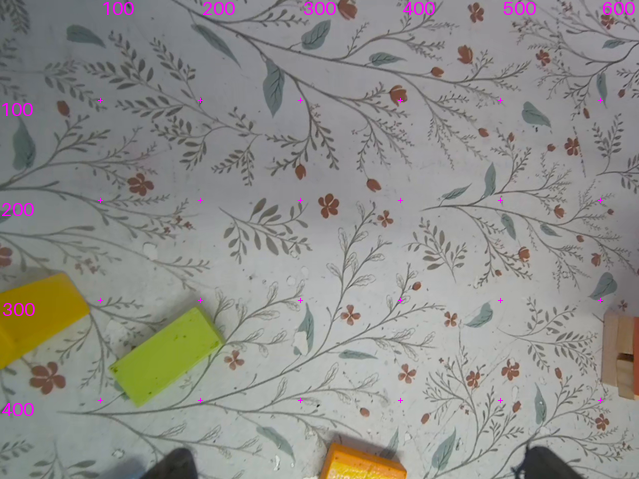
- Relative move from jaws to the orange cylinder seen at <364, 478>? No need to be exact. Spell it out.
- right by one millimetre, down by one hundred forty millimetres, forward by ninety-two millimetres
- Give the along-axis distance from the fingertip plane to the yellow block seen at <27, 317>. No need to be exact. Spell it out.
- one hundred three millimetres
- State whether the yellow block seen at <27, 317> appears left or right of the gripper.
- left
